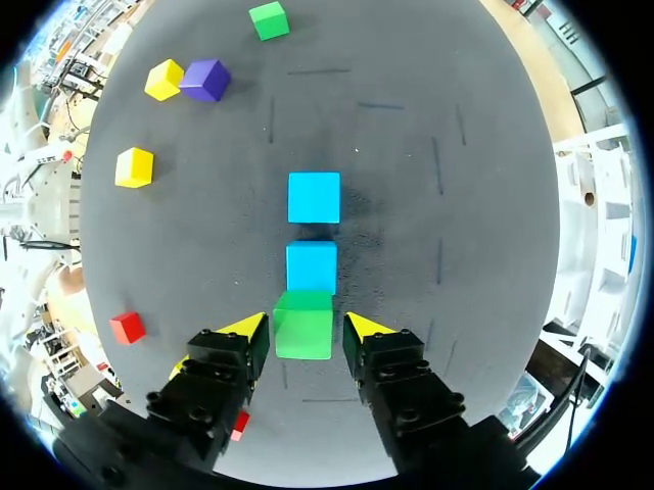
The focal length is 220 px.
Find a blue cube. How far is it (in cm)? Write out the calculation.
Location: (314, 191)
Edges: (288, 197), (339, 197)
Size in the image = 339 − 288 = 51 px
Real size ≈ 3.0 cm
Distance from the camera = focal length × real size ÷ size in the image = 220 × 3.0 ÷ 51 = 12.9 cm
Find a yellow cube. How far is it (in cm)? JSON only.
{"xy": [135, 163], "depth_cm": 13.6}
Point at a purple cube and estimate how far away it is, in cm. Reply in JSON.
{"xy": [205, 82], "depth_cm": 12.3}
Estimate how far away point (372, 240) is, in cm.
15.2
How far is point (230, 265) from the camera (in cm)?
16.2
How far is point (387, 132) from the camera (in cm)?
14.3
